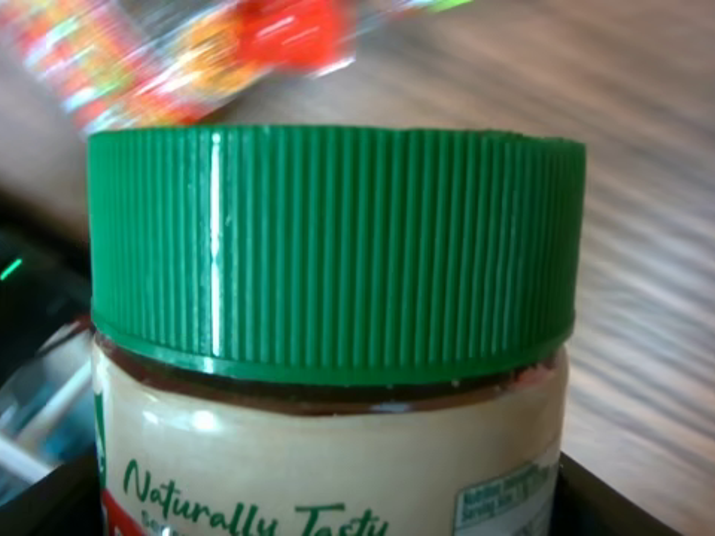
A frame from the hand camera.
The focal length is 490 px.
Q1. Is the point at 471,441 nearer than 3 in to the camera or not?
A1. yep

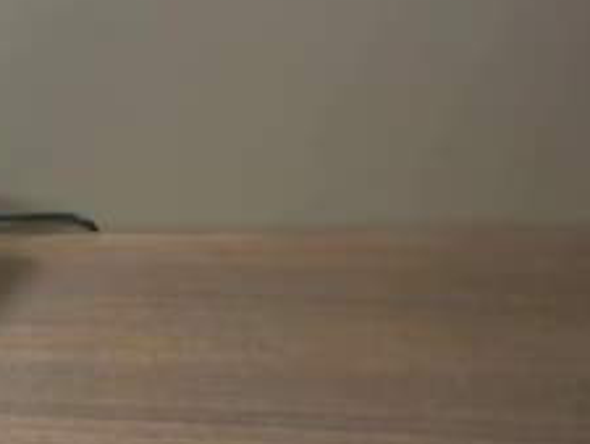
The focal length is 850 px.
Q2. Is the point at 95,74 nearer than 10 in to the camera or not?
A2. nope

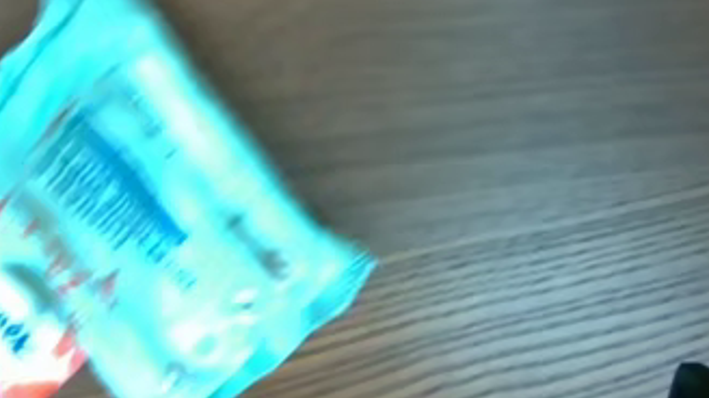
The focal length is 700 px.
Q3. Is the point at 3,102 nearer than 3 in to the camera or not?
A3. nope

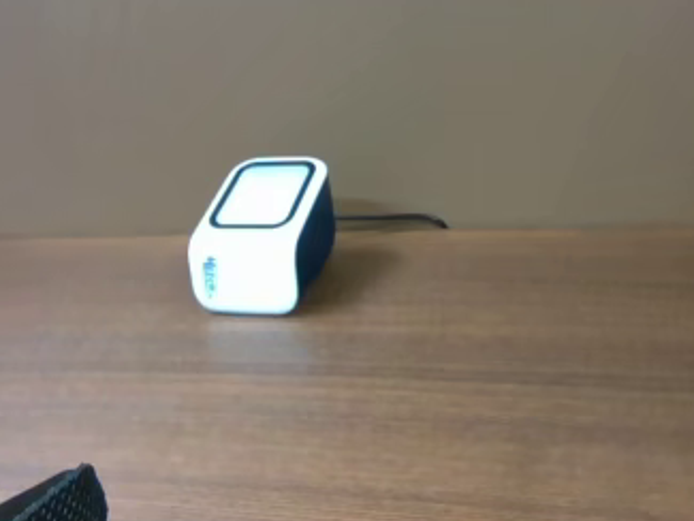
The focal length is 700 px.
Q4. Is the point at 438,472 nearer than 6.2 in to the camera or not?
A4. nope

